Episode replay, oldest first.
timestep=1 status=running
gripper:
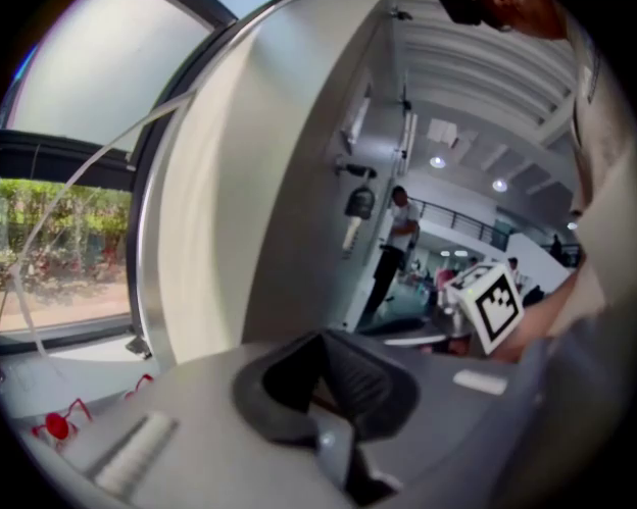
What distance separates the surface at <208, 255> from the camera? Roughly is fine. 0.11 m
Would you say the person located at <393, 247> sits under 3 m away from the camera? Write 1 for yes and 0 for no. 1
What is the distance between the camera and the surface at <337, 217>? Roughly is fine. 0.18 m
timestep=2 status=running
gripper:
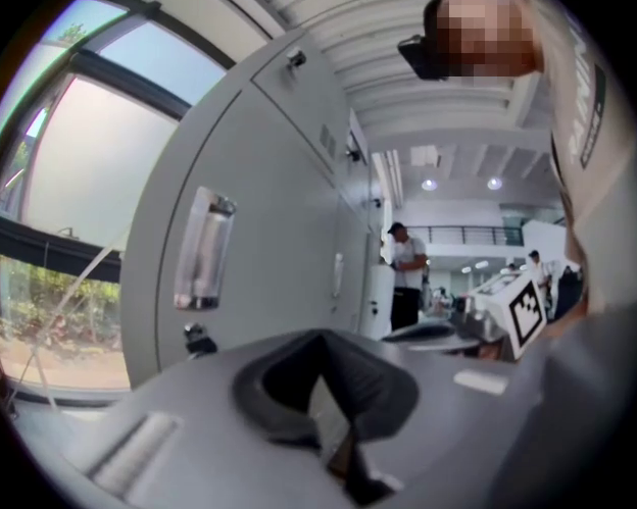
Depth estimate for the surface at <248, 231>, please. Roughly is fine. 0.16 m
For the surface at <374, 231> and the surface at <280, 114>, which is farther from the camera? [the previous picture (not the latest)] The surface at <374, 231>
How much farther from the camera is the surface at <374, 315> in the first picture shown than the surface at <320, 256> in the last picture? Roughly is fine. 1.60 m
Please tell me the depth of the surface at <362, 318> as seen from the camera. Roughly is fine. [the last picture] 0.56 m
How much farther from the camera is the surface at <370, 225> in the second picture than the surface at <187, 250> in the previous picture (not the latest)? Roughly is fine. 0.51 m
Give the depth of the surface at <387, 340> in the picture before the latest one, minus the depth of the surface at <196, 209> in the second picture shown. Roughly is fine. 0.03 m
